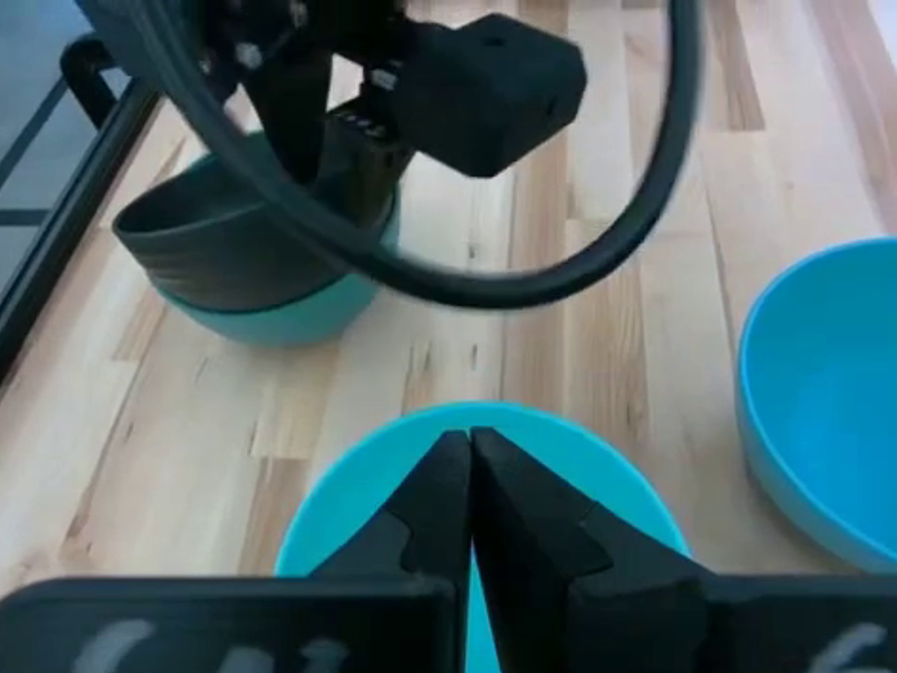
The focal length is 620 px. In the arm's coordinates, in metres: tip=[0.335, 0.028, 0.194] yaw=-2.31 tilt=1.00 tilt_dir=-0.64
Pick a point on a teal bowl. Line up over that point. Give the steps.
Teal bowl: pixel (365, 476)
Spot straight below the gripper: (500, 664)
Error right in the picture ≈ -0.047 m
Error up in the picture ≈ 0.061 m
Picture right, in the arm's axes = (cos(yaw), sin(yaw)) = (cos(-2.31), sin(-2.31)) = (-0.674, -0.739)
Picture up, in the arm's axes = (-sin(yaw), cos(yaw)) = (0.739, -0.674)
Move = error right × picture right + error up × picture up = -0.047 × (-0.674, -0.739) + 0.061 × (0.739, -0.674) = (0.077, -0.006) m
New position = tip + move = (0.335, 0.028) + (0.077, -0.006) = (0.412, 0.022) m
Length of the move = √(0.077² + (-0.006)²) = 0.077 m
Lined up already (within 0.02 m)? 0.077 ≥ 0.02, so no
